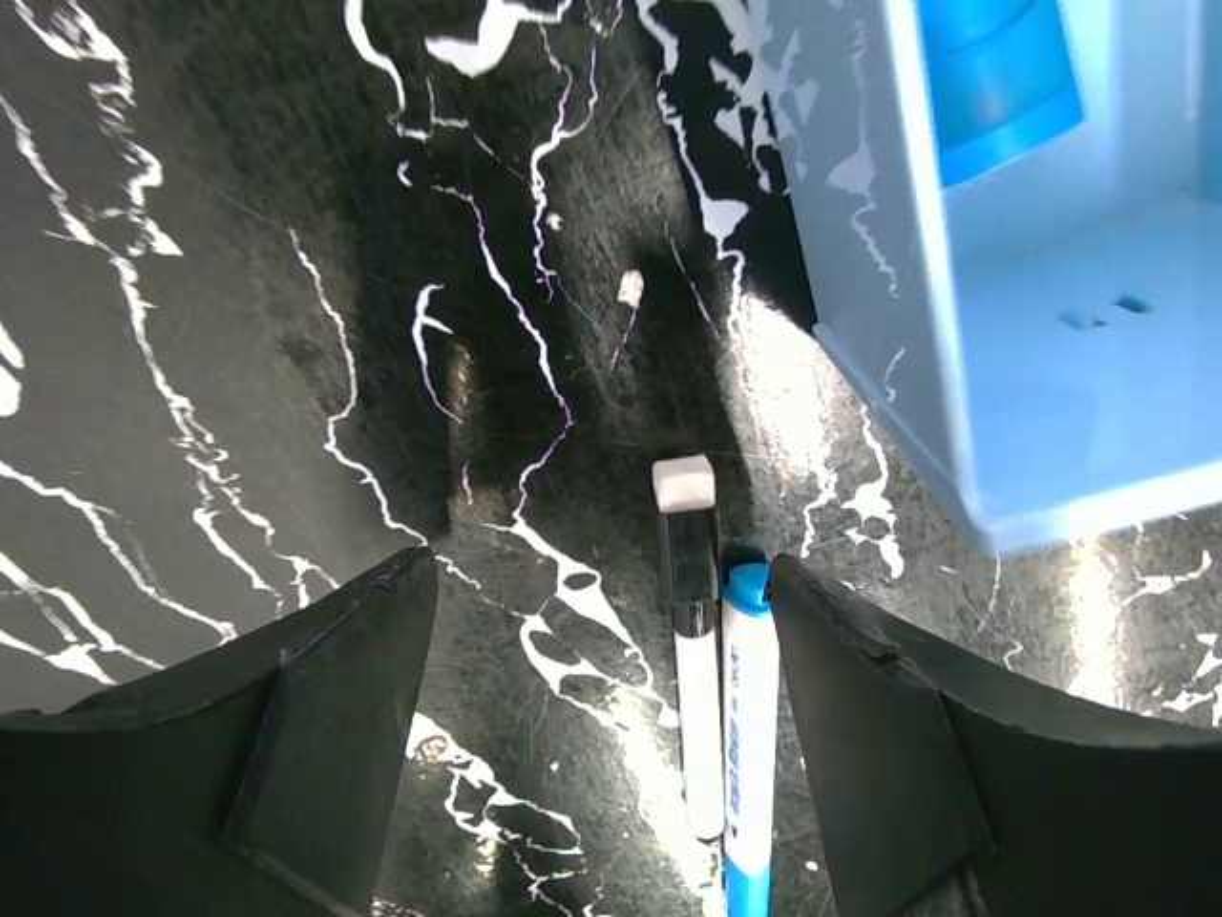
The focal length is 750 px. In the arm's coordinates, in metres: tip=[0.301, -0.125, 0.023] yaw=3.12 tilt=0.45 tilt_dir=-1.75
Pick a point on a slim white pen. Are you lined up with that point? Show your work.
Slim white pen: pixel (684, 486)
Going straight down, the gripper lands at: (600, 528)
Offset right in the image ~ 0.017 m
Offset up in the image ~ 0.013 m
Image right, in the arm's axes = (cos(yaw), sin(yaw)) = (cos(3.12), sin(3.12)) = (-1.000, 0.022)
Image up, in the arm's axes = (-sin(yaw), cos(yaw)) = (-0.022, -1.000)
Move = offset right * image right + offset up * image up = 0.017 * (-1.000, 0.022) + 0.013 * (-0.022, -1.000) = (-0.017, -0.013) m
Target = tip + move = (0.301, -0.125) + (-0.017, -0.013) = (0.284, -0.138) m
Length of the move = sqrt((-0.017)**2 + (-0.013)**2) = 0.021 m
Lined up (within 0.02 m)? 0.021 >= 0.02, so no
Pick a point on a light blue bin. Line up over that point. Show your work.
Light blue bin: pixel (1024, 314)
Going straight down, the gripper lands at: (600, 528)
Offset right in the image ~ 0.063 m
Offset up in the image ~ 0.054 m
Image right, in the arm's axes = (cos(yaw), sin(yaw)) = (cos(3.12), sin(3.12)) = (-1.000, 0.022)
Image up, in the arm's axes = (-sin(yaw), cos(yaw)) = (-0.022, -1.000)
Move = offset right * image right + offset up * image up = 0.063 * (-1.000, 0.022) + 0.054 * (-0.022, -1.000) = (-0.064, -0.053) m
Target = tip + move = (0.301, -0.125) + (-0.064, -0.053) = (0.237, -0.178) m
Length of the move = sqrt((-0.064)**2 + (-0.053)**2) = 0.083 m
Lined up before moving (within 0.02 m)? 0.083 >= 0.02, so no
